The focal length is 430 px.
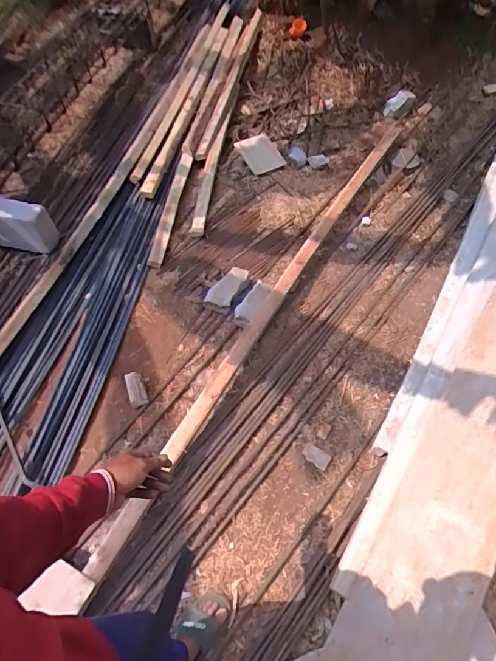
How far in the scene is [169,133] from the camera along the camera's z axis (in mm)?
2001

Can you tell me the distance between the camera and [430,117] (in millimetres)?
2308

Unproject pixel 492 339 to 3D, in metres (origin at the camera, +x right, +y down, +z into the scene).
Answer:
(0.789, 0.028, 1.372)

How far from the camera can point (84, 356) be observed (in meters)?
1.567

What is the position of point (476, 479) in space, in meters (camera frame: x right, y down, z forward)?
(0.573, 0.375, 1.068)

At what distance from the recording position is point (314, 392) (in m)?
1.575

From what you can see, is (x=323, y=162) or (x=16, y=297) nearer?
(x=16, y=297)

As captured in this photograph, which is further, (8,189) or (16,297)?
(8,189)

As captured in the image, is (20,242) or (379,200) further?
(379,200)

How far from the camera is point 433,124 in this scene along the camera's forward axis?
2274 millimetres

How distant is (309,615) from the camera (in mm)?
1206

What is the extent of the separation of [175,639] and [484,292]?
1.506 meters

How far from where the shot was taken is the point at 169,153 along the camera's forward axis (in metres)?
1.971

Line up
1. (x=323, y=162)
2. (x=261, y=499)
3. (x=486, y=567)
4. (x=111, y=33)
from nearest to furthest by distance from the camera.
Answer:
(x=486, y=567), (x=261, y=499), (x=111, y=33), (x=323, y=162)

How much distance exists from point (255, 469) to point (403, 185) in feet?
5.104

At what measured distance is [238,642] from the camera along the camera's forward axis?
1.179 m

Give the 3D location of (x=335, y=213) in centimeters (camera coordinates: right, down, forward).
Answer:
(38.0, -51.0, 185.3)

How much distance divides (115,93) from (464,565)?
2.281 m

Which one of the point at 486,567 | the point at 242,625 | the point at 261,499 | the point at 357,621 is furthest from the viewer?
the point at 261,499

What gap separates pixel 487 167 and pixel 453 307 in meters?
0.951

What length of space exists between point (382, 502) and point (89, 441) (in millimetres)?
957

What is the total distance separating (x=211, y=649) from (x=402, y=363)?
1.114 metres

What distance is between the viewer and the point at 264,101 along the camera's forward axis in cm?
230.1
